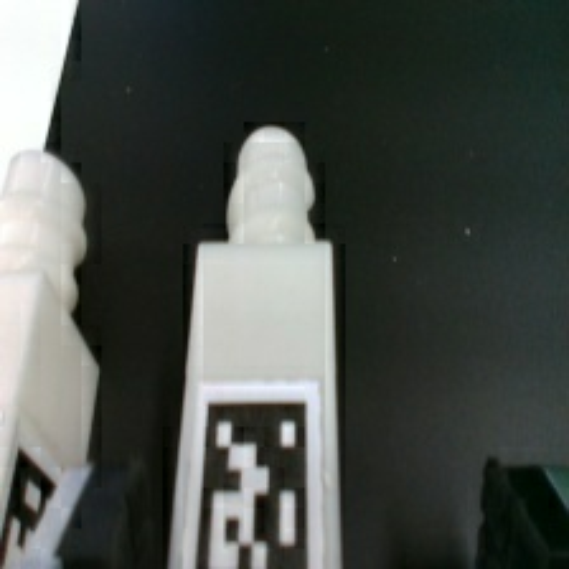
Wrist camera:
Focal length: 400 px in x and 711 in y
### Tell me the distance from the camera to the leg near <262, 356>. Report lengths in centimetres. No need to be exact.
approx. 8 centimeters

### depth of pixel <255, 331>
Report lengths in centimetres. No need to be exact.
approx. 8 centimeters

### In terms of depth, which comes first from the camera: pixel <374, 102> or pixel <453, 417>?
pixel <453, 417>

